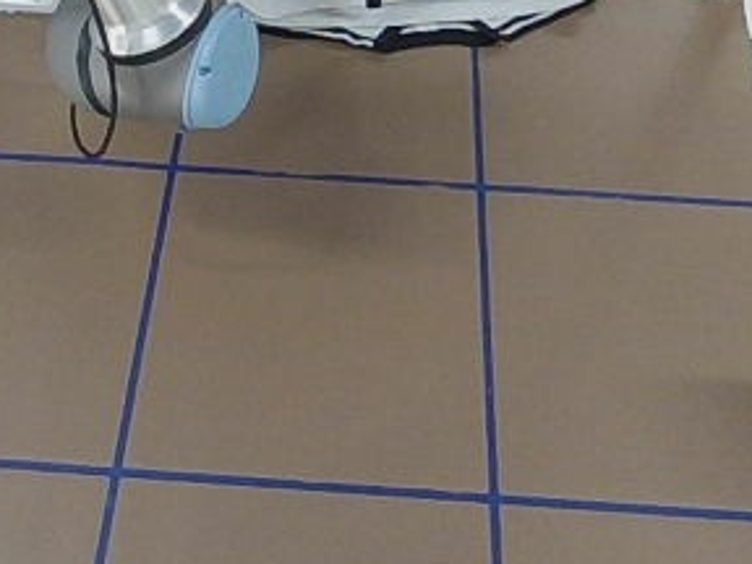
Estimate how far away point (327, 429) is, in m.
1.052
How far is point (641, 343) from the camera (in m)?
1.115
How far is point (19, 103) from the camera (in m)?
1.320
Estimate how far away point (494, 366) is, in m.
1.096
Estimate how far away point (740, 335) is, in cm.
111.7
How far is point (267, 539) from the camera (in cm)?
98.2
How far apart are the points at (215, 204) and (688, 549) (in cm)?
65.8
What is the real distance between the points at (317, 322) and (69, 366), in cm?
28.7
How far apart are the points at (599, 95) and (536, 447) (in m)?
0.531
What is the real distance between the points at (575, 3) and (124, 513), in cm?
94.1
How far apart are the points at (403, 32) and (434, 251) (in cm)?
36.7
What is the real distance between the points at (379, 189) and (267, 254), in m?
0.173
